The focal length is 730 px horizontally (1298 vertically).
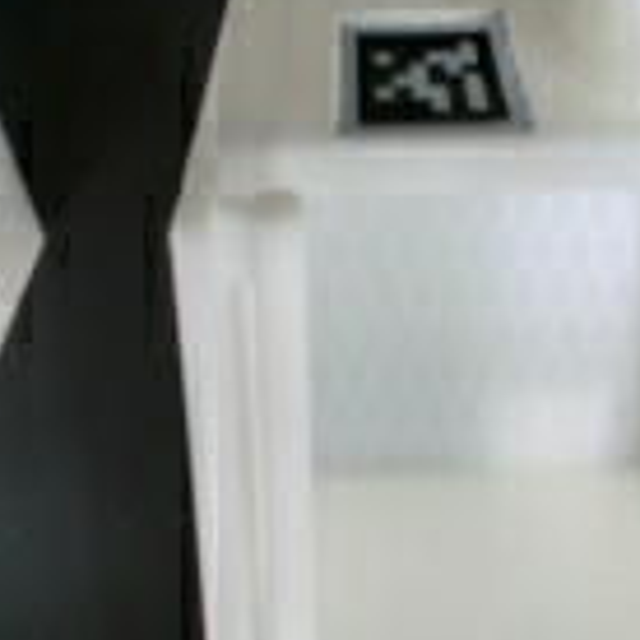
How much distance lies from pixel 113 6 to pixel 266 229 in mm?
64

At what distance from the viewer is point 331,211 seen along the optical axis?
0.140 m

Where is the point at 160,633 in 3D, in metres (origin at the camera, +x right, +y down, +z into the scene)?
(-0.038, 0.042, 0.176)

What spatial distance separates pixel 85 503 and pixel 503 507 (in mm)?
91

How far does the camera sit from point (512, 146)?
0.090 meters

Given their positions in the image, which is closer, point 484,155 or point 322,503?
point 484,155

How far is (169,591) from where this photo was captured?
0.566 ft

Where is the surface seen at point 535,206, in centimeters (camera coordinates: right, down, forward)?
(4.1, -1.2, 13.8)

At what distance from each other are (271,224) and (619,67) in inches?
1.91

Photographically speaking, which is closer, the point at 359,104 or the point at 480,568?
the point at 359,104

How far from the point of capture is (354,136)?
0.302 feet

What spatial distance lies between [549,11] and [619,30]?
0.020 meters

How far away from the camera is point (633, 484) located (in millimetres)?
152

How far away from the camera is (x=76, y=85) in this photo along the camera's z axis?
13.8 centimetres

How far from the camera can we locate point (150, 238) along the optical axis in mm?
146

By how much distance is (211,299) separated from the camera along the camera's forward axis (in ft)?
0.274

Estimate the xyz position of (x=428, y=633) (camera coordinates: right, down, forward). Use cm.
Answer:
(2.0, 3.3, 13.5)

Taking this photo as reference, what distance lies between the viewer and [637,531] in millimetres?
145

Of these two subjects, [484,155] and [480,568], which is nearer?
[484,155]

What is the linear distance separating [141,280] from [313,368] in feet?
0.116

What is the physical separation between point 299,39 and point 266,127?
0.020 m
